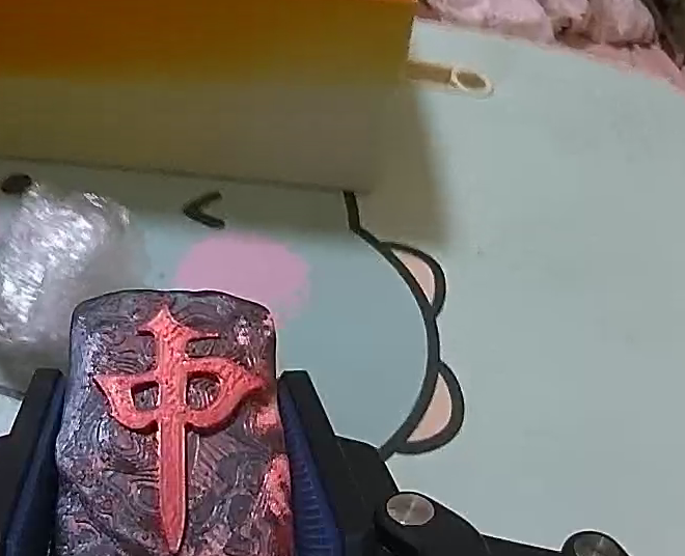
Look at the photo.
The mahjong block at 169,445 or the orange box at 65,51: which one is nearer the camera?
mahjong block
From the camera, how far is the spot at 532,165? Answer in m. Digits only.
0.229
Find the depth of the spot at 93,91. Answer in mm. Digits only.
161
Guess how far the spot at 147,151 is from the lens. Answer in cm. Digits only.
18.1
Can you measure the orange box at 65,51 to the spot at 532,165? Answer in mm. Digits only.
165
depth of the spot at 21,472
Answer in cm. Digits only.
7.7
